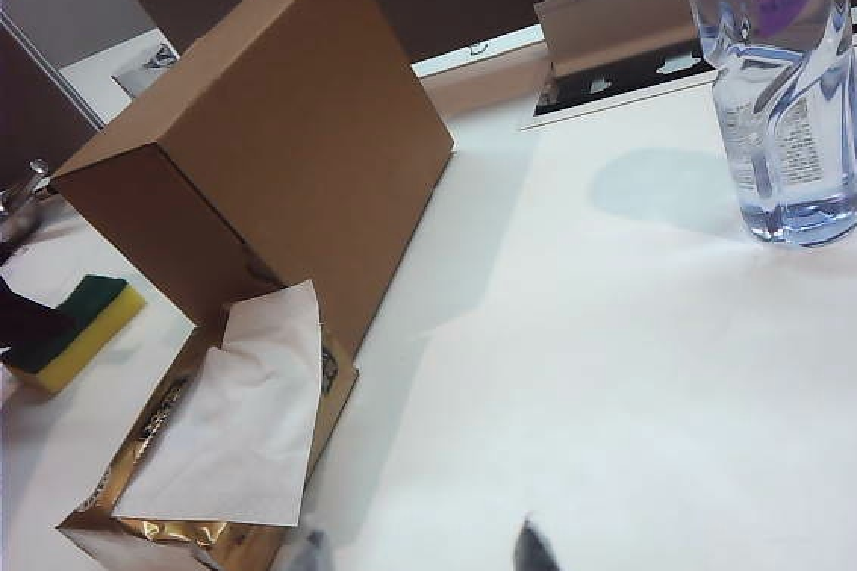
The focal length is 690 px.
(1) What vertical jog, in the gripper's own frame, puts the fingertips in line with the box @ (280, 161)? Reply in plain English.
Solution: Go 74mm down.
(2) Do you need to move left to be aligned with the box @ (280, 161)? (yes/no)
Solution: Yes
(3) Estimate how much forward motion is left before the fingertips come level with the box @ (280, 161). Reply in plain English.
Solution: It's 304mm.
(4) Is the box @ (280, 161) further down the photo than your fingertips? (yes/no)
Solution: No.
